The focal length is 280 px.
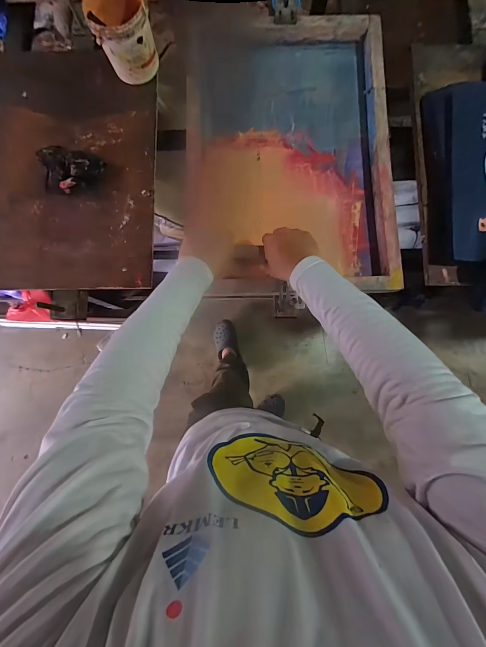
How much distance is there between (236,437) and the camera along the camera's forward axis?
0.434m

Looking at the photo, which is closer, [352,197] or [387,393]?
[387,393]

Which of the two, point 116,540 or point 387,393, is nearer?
point 116,540

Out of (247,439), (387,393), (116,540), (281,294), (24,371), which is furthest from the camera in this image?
(24,371)

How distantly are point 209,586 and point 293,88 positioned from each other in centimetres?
88.4

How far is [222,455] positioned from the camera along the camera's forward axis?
37.0cm

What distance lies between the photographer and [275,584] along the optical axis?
18.5cm

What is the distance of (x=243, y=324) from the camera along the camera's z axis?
1.507m

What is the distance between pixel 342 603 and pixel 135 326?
1.121 feet

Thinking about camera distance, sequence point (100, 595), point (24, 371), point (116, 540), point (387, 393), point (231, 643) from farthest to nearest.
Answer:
point (24, 371)
point (387, 393)
point (116, 540)
point (100, 595)
point (231, 643)

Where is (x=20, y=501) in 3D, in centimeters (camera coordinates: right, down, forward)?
(-18.0, 14.3, 22.8)

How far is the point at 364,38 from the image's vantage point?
663 mm

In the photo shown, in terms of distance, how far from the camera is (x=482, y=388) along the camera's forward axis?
5.093 ft

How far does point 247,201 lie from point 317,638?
664 mm

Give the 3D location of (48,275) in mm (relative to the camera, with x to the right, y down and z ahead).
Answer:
(-441, -110, 627)

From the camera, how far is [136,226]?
63.0 centimetres

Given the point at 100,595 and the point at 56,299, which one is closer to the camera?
the point at 100,595

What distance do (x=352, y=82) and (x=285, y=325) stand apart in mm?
1001

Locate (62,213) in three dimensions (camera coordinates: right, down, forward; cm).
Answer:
(-41.9, -25.7, 63.9)

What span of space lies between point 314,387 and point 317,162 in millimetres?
1081

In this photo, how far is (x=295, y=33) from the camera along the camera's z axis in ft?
2.160

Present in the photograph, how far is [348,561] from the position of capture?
0.203 m

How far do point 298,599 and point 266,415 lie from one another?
425 millimetres
